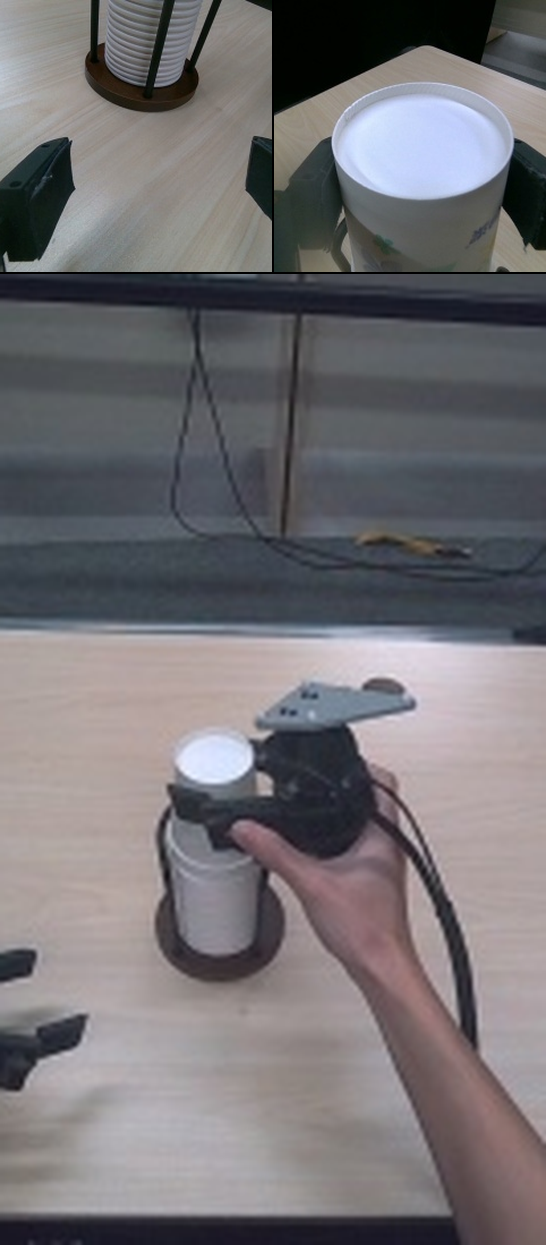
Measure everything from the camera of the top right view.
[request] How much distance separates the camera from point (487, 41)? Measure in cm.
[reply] Around 206.1 centimetres.
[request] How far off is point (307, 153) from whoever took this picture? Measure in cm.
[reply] Approximately 35.6 centimetres.
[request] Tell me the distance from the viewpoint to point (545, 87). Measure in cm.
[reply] 159.0 centimetres or so.
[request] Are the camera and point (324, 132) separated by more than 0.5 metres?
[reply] no
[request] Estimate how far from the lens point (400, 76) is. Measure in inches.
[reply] About 19.4 inches.
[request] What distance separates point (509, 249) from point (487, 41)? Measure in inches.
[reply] Just about 82.5 inches.
